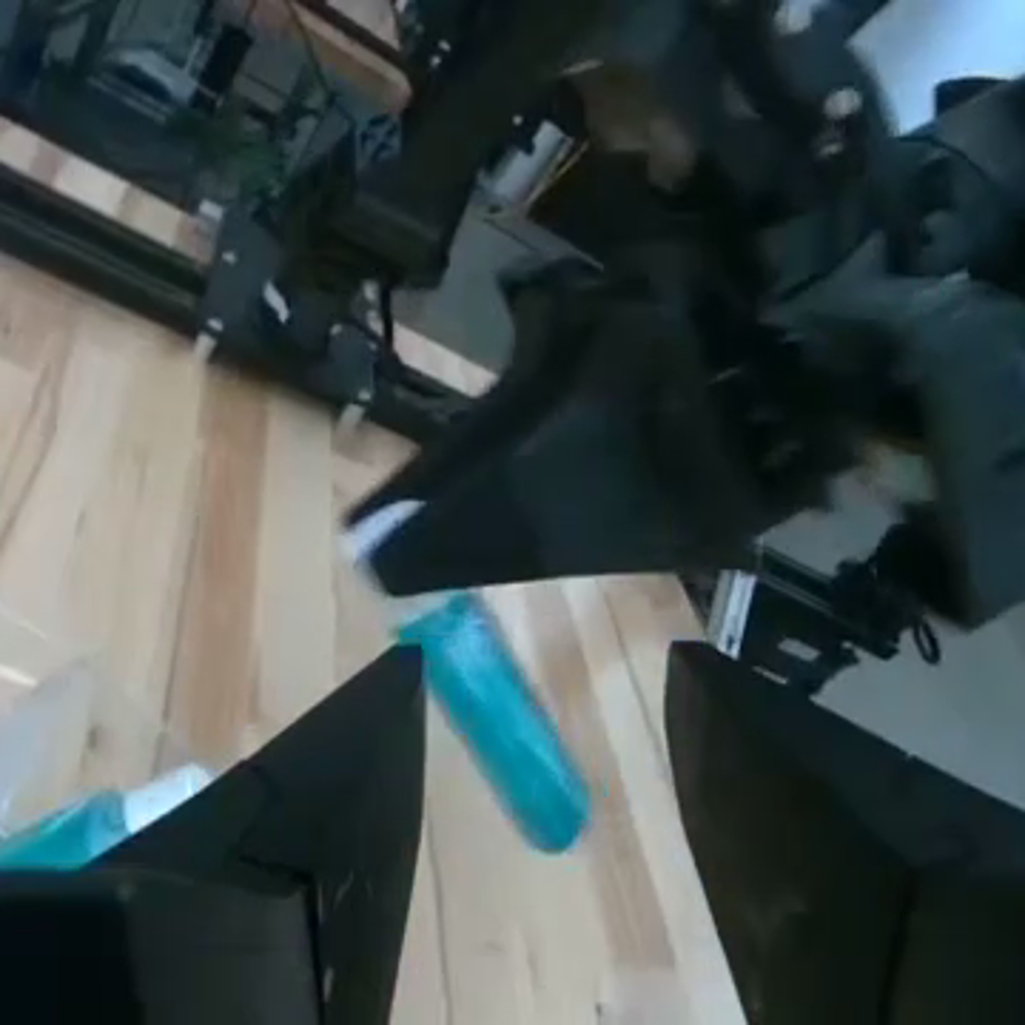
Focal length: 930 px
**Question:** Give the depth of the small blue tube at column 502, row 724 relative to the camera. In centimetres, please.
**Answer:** Maybe 21.0 centimetres.

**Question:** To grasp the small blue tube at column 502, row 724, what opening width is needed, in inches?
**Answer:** About 0.7 inches across.

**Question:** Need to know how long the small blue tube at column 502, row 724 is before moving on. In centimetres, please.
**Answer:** It measures roughly 6.4 centimetres.

